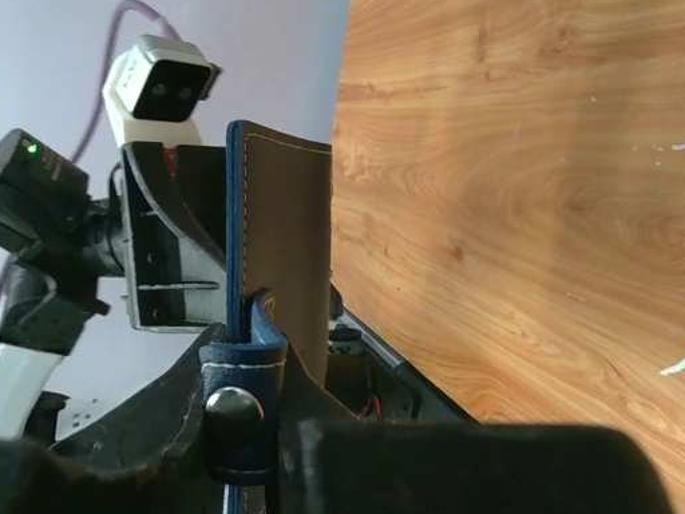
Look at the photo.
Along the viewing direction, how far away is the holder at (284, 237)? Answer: 15.3 cm
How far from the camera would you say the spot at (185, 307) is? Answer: 29.3 cm
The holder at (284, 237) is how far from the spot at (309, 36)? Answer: 70.7 cm
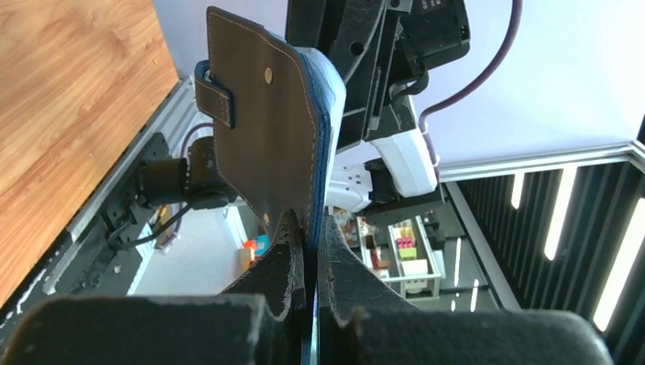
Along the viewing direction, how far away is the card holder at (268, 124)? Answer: 13.9 cm
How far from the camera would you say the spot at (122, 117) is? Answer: 51.5 cm
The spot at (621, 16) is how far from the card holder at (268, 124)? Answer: 83.8 cm
